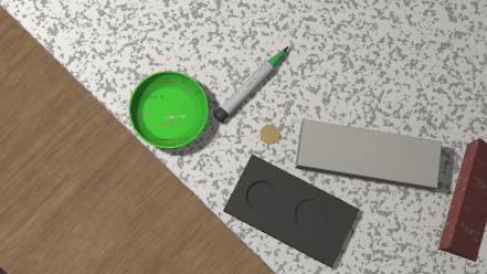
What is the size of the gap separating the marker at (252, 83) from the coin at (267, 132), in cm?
3.8 cm
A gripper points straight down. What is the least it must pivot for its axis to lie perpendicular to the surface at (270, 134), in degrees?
0 deg
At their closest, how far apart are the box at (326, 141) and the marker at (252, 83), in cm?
6.6 cm
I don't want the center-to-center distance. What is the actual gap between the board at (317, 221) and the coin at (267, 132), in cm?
2.0 cm
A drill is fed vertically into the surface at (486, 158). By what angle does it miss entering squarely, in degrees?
43 deg
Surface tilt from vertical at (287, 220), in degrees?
90 deg
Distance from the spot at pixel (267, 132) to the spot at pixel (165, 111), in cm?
12.3 cm
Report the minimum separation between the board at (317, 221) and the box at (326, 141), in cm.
1.0 cm
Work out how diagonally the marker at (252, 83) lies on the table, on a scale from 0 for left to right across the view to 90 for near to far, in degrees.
47 deg
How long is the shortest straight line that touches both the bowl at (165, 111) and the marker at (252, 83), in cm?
1.3 cm
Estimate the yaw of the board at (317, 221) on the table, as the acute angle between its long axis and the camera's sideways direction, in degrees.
27 deg
